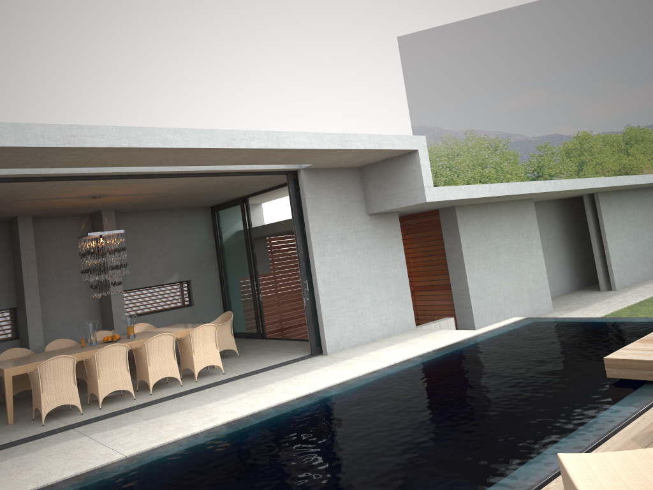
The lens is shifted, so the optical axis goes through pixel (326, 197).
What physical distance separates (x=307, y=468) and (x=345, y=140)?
5081 millimetres

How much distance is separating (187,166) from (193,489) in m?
4.96

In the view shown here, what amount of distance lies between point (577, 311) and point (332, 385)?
8926 mm

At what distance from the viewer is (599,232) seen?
1747 centimetres

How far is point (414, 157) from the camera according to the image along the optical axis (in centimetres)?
982

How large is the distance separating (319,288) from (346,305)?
27.3 inches

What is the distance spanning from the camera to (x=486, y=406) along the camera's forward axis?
5.68 metres

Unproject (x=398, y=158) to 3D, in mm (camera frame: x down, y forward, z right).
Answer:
(-702, 10113, 1287)

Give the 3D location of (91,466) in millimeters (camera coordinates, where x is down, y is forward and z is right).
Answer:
(2663, 5595, -2333)

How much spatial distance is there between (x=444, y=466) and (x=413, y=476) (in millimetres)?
271

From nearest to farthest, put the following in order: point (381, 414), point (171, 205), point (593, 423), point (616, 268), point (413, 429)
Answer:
point (593, 423) < point (413, 429) < point (381, 414) < point (171, 205) < point (616, 268)

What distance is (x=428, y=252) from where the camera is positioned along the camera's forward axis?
13545 millimetres

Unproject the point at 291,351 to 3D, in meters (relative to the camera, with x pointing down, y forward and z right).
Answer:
(2.84, 10.40, -0.64)

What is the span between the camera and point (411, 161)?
9875 mm

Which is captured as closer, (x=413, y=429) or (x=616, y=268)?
(x=413, y=429)

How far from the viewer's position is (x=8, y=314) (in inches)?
437

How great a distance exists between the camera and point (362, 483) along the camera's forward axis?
14.0 ft

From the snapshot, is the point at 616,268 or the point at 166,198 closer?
the point at 166,198

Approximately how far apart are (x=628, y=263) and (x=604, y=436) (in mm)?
14995

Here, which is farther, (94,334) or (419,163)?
(94,334)

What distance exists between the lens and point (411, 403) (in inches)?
243

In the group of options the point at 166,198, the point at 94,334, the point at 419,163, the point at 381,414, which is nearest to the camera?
the point at 381,414

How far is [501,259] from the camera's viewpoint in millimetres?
13355
